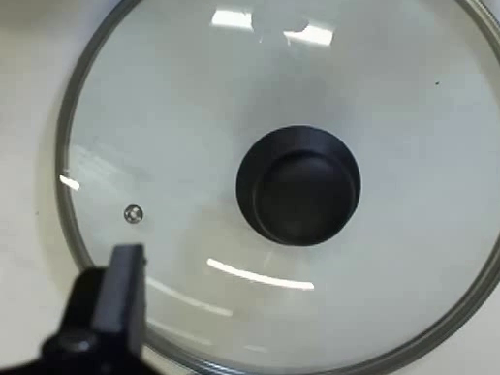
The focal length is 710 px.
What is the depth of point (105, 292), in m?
0.134
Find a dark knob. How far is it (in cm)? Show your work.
Position in the image: (298, 176)
Opposite edges: (236, 186), (359, 186)
Apparent size = 359 - 236 = 123 px
Real size ~ 5.9 cm
Distance from the camera = focal length * real size / apparent size = 710 * 5.9 / 123 = 34.1 cm
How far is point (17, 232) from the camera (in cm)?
39.5
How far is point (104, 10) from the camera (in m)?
0.362
